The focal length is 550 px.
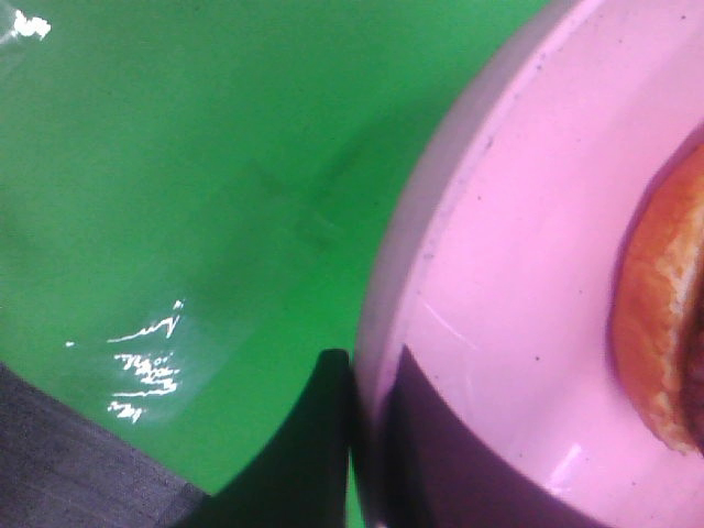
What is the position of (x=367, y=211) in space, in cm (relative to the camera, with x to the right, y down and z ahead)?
(0.8, -1.6, 26.7)

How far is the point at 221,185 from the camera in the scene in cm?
23.1

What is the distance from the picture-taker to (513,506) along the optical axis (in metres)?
0.065

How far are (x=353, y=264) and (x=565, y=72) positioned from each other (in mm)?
163

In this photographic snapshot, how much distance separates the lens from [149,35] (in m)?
0.208

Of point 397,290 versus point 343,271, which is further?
point 343,271

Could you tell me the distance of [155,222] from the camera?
0.222m

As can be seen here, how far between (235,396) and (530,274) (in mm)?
160

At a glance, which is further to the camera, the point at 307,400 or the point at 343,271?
the point at 343,271

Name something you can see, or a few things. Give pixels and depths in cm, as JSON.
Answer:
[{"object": "pink plate", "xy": [517, 275], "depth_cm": 14.1}, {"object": "burger", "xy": [660, 329], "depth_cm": 14.6}]

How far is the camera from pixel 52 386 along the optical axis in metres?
0.214

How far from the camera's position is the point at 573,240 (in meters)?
0.148

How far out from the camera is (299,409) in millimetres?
89

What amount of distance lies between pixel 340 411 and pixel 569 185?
0.087 metres

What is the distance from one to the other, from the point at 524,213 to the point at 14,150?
6.81 inches

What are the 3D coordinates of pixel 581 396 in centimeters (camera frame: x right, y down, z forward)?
(6.6, 4.4, 16.0)

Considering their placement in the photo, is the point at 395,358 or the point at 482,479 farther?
the point at 395,358

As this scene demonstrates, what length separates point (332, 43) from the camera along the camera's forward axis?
24.3 centimetres
